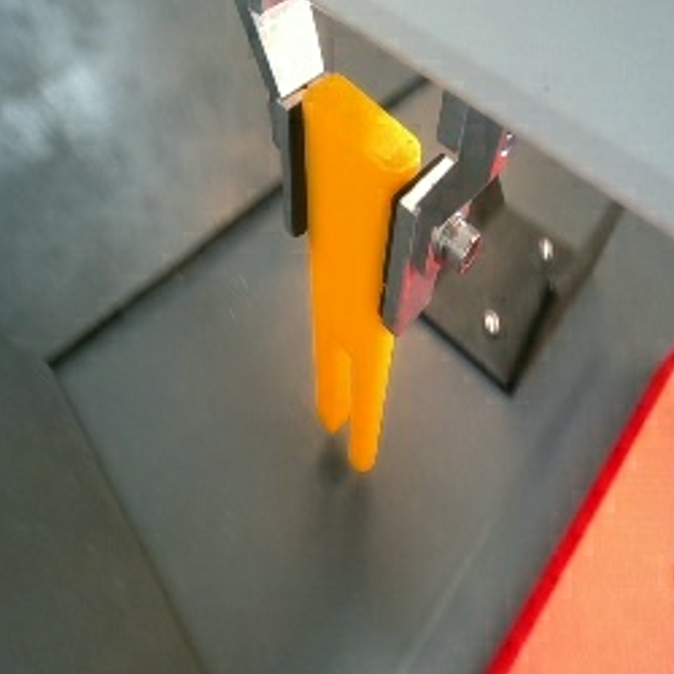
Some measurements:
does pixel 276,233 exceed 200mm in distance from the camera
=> Yes.
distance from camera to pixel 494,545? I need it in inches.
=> 8.9in.
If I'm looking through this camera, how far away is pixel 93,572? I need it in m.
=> 0.191m.
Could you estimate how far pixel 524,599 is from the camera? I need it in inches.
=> 8.4in.
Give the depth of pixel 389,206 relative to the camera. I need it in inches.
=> 4.6in.
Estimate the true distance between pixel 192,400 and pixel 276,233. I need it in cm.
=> 12.8cm.
